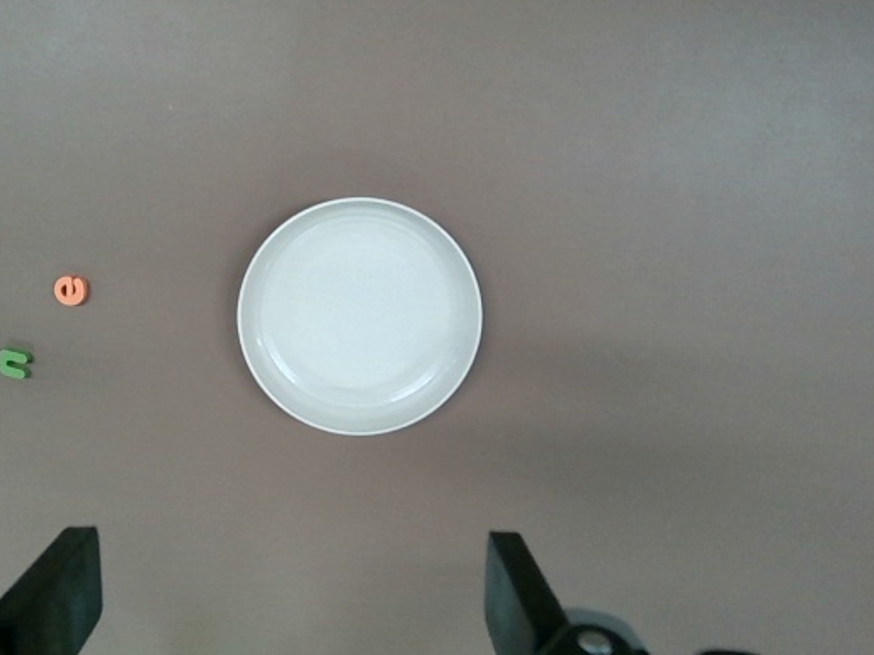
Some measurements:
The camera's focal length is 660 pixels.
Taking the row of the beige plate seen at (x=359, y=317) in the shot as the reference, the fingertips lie below it.
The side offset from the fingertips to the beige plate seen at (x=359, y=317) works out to 2.9 cm right.
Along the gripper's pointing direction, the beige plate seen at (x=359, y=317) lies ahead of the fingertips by 39.4 cm.
